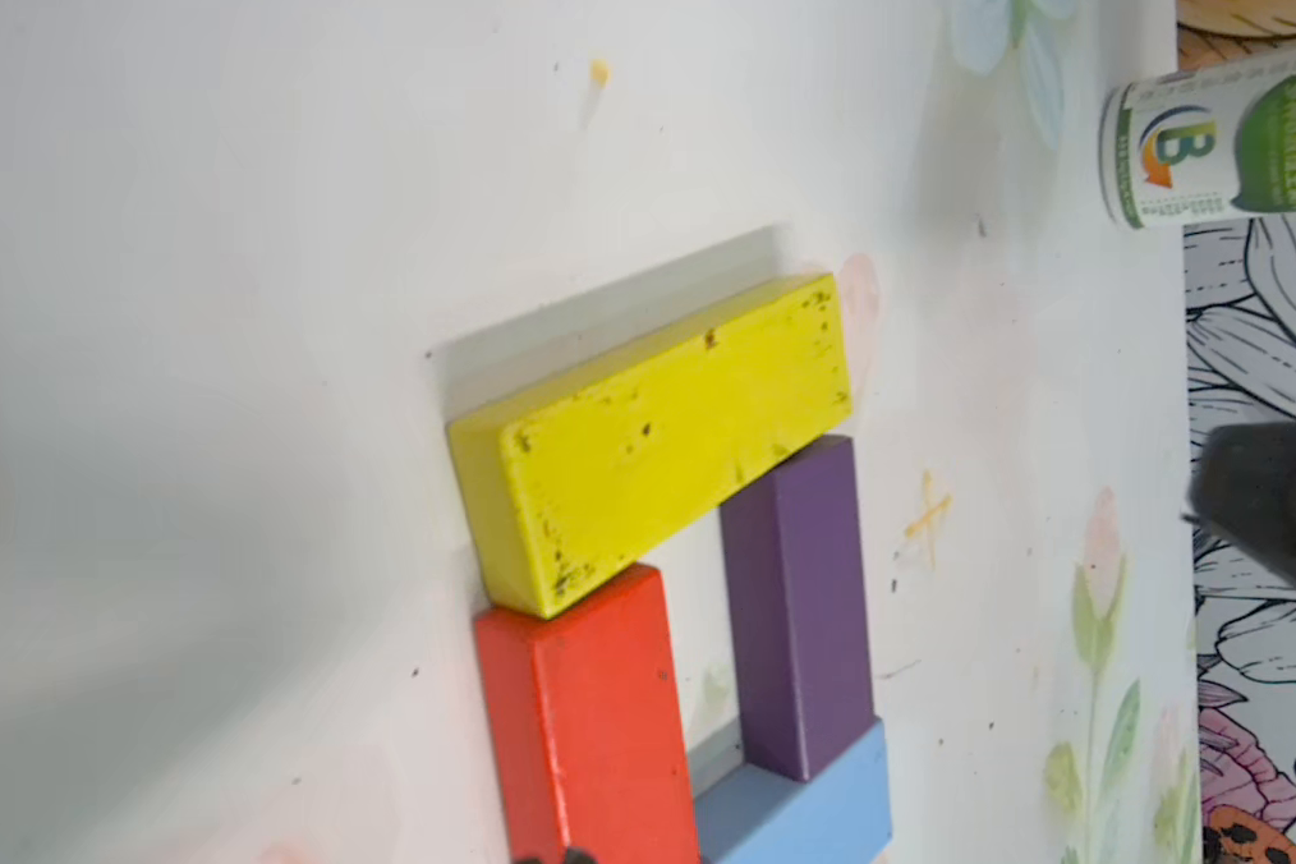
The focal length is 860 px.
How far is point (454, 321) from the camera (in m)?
0.132
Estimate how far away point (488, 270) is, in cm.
13.6
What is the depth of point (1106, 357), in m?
0.321
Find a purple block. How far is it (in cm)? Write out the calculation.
Pixel: (796, 578)
Opposite edges: (784, 462), (813, 776)
Apparent span = √((813 - 784)² + (776 - 462)²) = 315 px
Real span ≈ 6.1 cm
Distance = focal length · real span / apparent span = 860 · 6.1 / 315 = 16.7 cm
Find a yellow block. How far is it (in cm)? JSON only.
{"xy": [609, 455], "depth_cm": 13.3}
